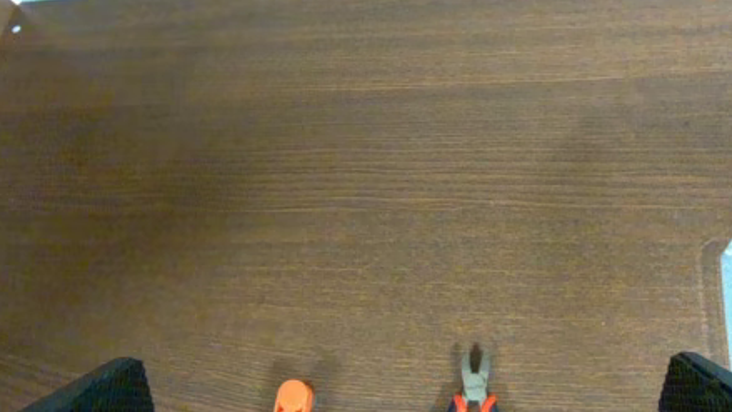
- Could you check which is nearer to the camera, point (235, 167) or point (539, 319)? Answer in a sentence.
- It looks like point (539, 319) is nearer.
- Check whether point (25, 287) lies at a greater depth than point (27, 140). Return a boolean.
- false
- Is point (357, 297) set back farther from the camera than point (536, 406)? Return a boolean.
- true
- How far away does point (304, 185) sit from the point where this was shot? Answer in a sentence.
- I'd say 16.5 inches.
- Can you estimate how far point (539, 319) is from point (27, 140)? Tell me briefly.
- Roughly 19.0 inches in a straight line.
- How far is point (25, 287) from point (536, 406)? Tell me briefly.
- About 15.7 inches.
